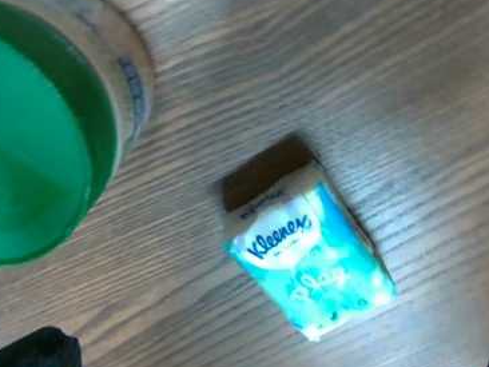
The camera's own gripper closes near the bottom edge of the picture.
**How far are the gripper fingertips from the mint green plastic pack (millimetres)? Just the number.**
91

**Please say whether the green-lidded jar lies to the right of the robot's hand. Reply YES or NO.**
NO

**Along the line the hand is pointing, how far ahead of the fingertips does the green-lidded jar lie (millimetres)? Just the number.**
24

